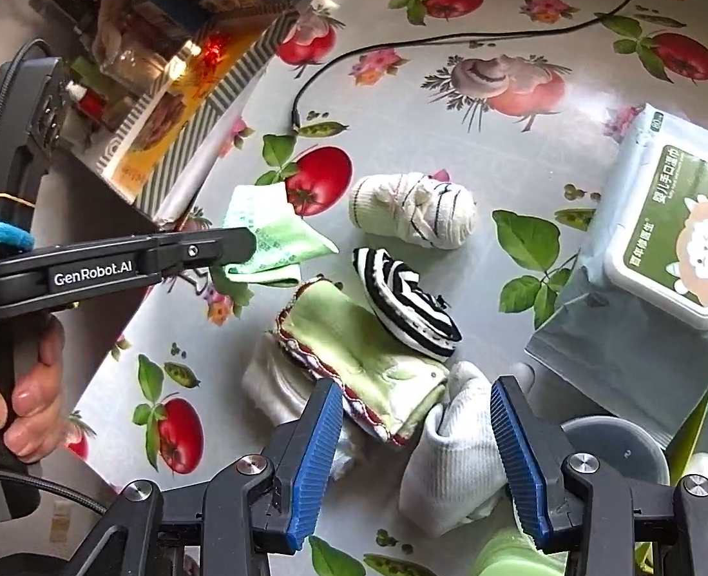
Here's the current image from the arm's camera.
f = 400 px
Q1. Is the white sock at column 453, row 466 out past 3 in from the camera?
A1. yep

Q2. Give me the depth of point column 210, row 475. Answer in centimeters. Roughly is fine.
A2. Around 29 cm.

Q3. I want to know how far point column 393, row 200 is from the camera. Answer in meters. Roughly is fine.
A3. Somewhere near 0.24 m.

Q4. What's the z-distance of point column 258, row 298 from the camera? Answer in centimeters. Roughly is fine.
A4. It's 31 cm away.

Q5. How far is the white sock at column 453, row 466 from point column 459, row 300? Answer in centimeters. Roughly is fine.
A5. I get 11 cm.

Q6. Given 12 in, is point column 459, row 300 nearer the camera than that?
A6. yep

